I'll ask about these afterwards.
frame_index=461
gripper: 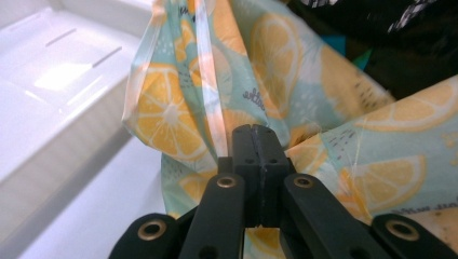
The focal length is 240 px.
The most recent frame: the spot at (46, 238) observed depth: 13.1 centimeters.
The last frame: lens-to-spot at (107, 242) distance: 13.1 centimeters.
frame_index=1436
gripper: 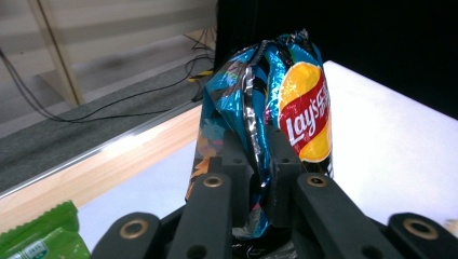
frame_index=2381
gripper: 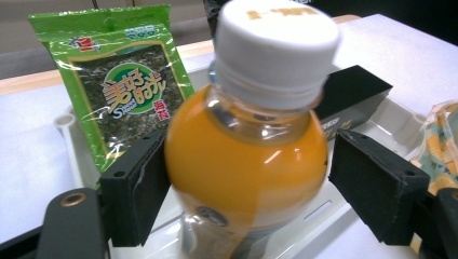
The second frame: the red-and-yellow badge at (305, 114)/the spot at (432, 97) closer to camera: The red-and-yellow badge at (305, 114).
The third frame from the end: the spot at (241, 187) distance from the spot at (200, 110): 5.1 centimeters.
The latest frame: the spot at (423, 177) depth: 6.2 centimeters.
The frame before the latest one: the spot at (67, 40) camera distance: 111.3 centimeters.
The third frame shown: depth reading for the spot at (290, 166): 6.3 centimeters.
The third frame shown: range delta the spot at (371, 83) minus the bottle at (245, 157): 18.9 centimeters.
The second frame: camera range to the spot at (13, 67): 97.9 centimeters.
